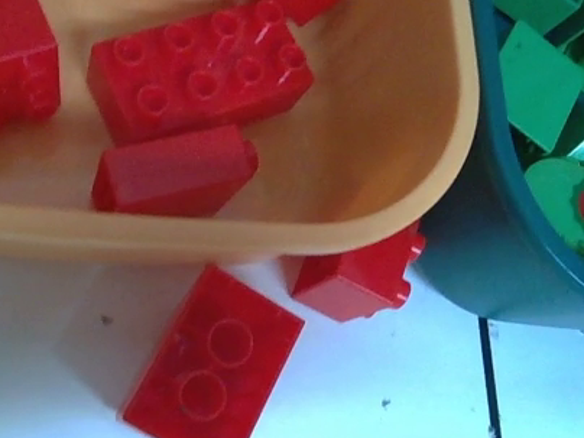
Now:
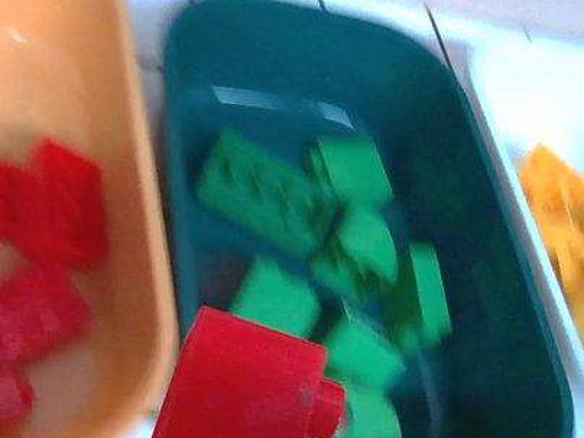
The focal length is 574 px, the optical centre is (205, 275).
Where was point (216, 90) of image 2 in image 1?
out of view
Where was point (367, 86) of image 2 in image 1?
out of view
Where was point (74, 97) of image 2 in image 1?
out of view
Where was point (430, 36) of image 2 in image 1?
out of view
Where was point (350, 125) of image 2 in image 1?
out of view
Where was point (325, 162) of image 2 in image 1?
out of view
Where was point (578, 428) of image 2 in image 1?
out of view
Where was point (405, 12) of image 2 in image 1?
out of view
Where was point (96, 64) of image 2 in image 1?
out of view
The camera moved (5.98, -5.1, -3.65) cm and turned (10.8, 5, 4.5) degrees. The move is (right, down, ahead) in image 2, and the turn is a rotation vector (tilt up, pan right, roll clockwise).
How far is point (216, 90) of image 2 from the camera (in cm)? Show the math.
Same point in image 1: out of view, so can't triangulate
Depth by eye ≈ 31.5 cm
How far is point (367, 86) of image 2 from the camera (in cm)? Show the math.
Same point in image 1: out of view, so can't triangulate
Depth by eye ≈ 32.6 cm
